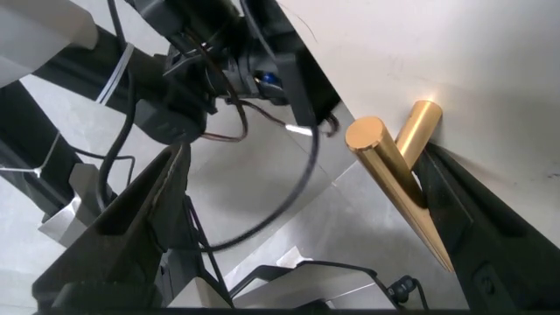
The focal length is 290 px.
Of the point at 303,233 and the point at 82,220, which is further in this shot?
the point at 303,233

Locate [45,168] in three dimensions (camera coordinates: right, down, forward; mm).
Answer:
(-265, 14, 325)

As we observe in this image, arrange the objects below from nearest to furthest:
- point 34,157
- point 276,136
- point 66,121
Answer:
point 34,157, point 66,121, point 276,136

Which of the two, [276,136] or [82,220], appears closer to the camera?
[82,220]

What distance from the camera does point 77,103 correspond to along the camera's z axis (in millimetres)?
520

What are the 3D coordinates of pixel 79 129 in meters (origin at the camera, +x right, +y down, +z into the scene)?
(-0.377, -0.052, 0.543)

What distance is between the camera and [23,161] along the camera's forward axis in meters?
0.31

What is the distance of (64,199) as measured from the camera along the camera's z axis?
351mm

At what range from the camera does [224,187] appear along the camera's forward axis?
768mm

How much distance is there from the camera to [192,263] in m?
0.41

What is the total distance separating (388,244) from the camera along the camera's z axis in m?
0.74

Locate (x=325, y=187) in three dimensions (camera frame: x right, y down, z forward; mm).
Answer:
(155, 102, 931)

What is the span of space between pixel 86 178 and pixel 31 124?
84 millimetres

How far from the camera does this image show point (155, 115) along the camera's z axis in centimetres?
29.4

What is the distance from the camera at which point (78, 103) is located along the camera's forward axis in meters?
0.52

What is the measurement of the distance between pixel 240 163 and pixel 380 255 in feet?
1.42

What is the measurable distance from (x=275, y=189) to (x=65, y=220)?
1.810ft

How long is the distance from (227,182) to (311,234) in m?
0.32

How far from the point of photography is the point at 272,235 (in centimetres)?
95.2

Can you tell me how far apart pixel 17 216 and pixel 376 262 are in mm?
786

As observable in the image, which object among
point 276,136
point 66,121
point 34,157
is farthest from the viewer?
point 276,136

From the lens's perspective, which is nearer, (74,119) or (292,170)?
(74,119)

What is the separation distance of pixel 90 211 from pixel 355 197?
0.68 m
